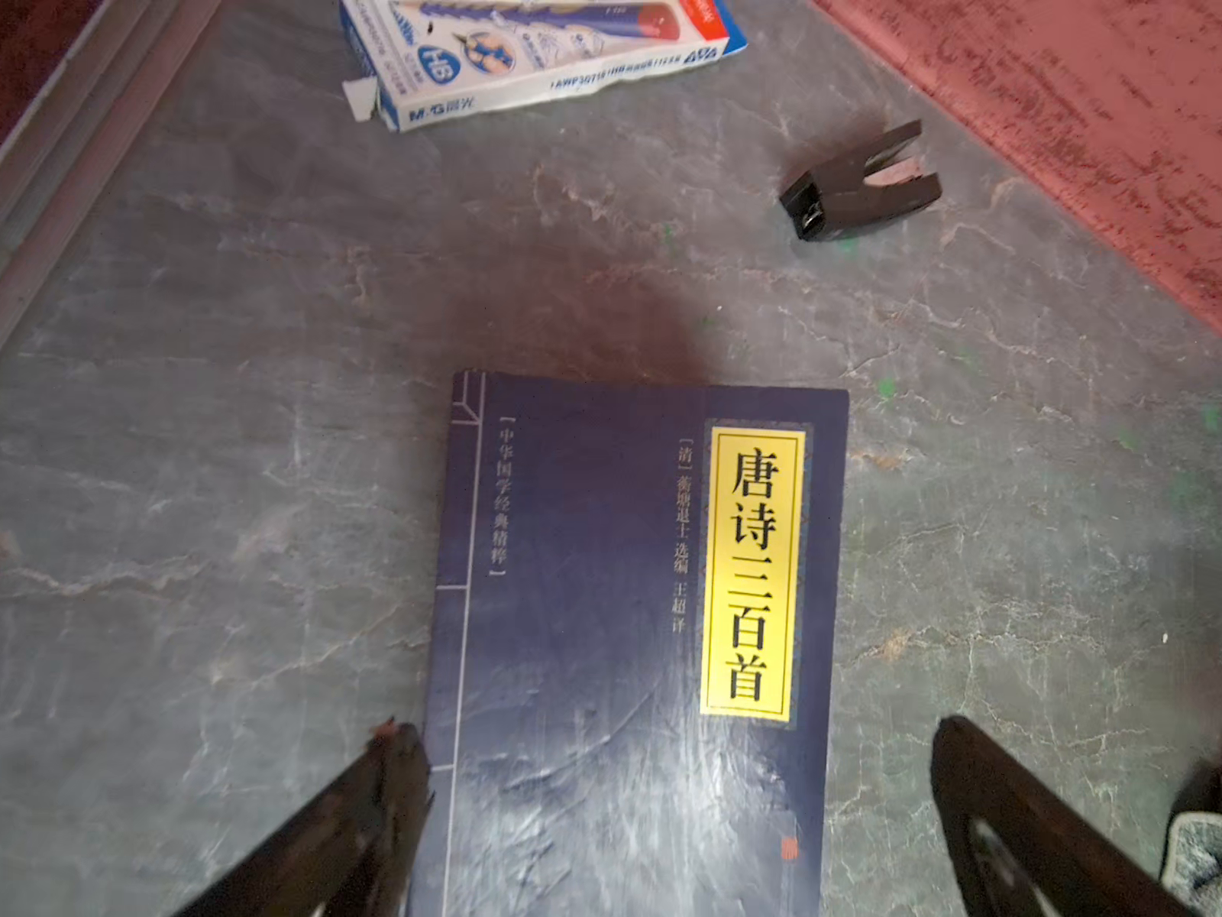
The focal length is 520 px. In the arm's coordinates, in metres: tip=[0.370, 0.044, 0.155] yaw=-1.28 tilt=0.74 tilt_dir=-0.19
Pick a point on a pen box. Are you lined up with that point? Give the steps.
Pen box: at (539, 56)
Where the gripper would land if lowered vertically: (583, 659)
Error right in the image ≈ -0.018 m
Error up in the image ≈ 0.247 m
Image right, in the arm's axes = (cos(yaw), sin(yaw)) = (cos(-1.28), sin(-1.28)) = (0.287, -0.958)
Image up, in the arm's axes = (-sin(yaw), cos(yaw)) = (0.958, 0.287)
Move = error right × image right + error up × image up = -0.018 × (0.287, -0.958) + 0.247 × (0.958, 0.287) = (0.231, 0.088) m
Goal = tip + move = (0.370, 0.044) + (0.231, 0.088) = (0.601, 0.132) m
Distance to move = √(0.231² + 0.088²) = 0.247 m
Lined up (within 0.02 m)? 0.247 ≥ 0.02, so no
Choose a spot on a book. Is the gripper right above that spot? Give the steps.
Book: at (627, 594)
Where the gripper would land if lowered vertically: (583, 659)
Error right in the image ≈ 0.014 m
Error up in the image ≈ 0.020 m
Image right, in the arm's axes = (cos(yaw), sin(yaw)) = (cos(-1.28), sin(-1.28)) = (0.287, -0.958)
Image up, in the arm's axes = (-sin(yaw), cos(yaw)) = (0.958, 0.287)
Move = error right × image right + error up × image up = 0.014 × (0.287, -0.958) + 0.020 × (0.958, 0.287) = (0.023, -0.008) m
Goal = tip + move = (0.370, 0.044) + (0.023, -0.008) = (0.393, 0.036) m
Distance to move = √(0.023² + (-0.008)²) = 0.024 m
Lined up (within 0.02 m)? 0.024 ≥ 0.02, so no
